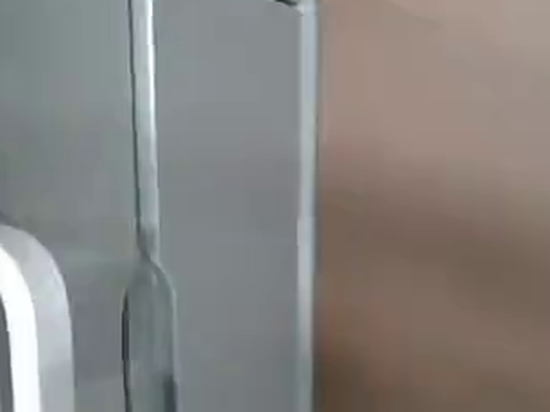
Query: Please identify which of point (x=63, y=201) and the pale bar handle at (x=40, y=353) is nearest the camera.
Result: the pale bar handle at (x=40, y=353)
